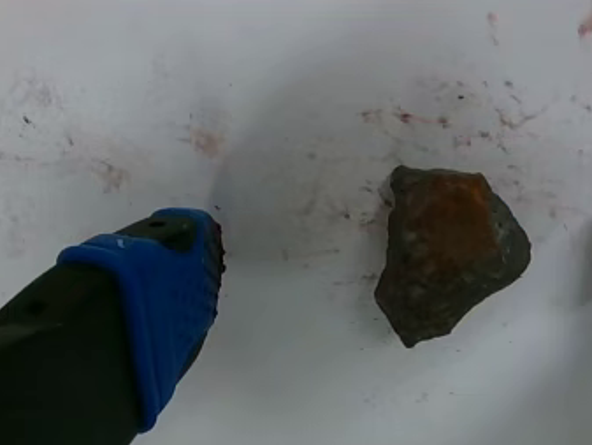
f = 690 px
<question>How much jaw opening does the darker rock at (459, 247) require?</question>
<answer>About 2.5 cm across.</answer>
